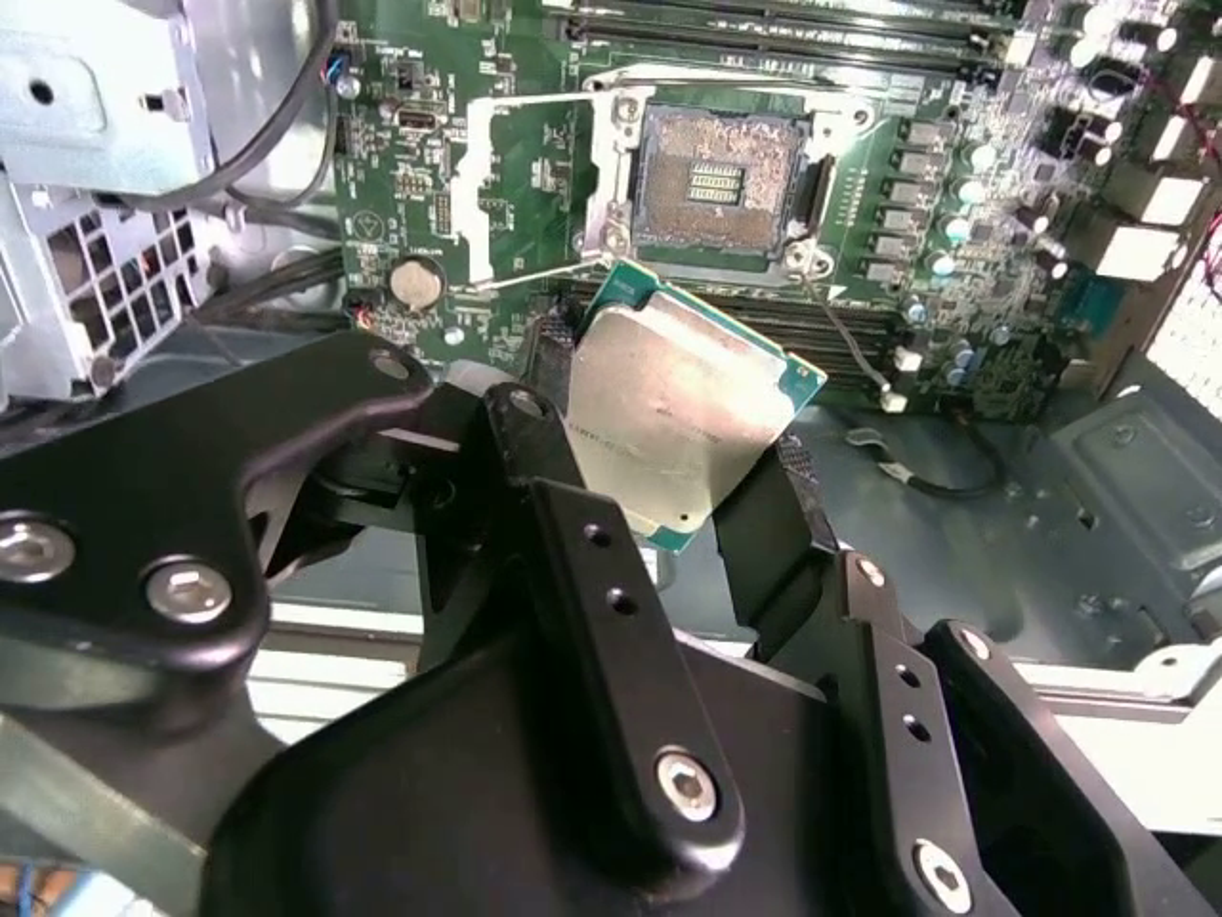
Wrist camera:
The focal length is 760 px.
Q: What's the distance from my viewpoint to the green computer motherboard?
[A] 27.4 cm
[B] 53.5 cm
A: [A] 27.4 cm
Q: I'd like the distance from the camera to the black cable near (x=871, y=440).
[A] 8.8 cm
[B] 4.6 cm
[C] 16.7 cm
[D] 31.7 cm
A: [D] 31.7 cm
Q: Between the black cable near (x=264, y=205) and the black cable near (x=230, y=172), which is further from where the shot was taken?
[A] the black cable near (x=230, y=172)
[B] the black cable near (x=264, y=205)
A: [B] the black cable near (x=264, y=205)
